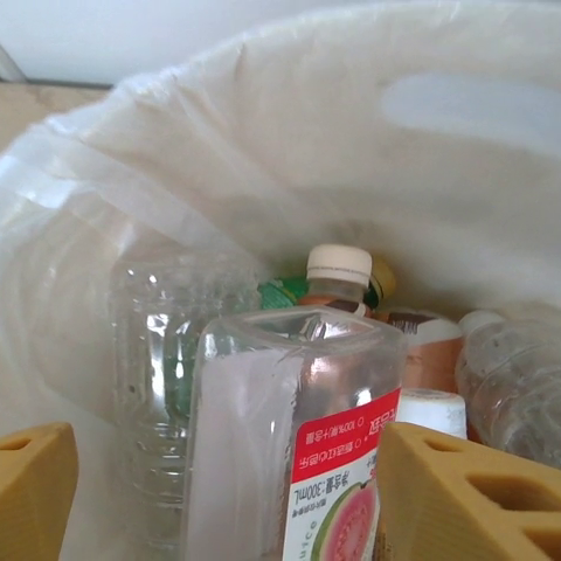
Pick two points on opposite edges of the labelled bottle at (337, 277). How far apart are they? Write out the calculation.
Actual span: about 3.2 cm
Opposite edges: (307, 272), (368, 283)
Apparent span = sqrt((368 - 307)^2 + (283 - 272)^2) = 62 px
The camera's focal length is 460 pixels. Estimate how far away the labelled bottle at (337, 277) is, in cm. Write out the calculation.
Depth = focal length * actual span / apparent span = 460 * 3.2 / 62 = 23.7 cm
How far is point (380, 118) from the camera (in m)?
0.17
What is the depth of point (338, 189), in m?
0.21
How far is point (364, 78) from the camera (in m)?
0.16
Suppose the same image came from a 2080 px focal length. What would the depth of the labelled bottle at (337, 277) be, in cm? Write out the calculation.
Depth = focal length * actual span / apparent span = 2080 * 3.2 / 62 = 107.4 cm
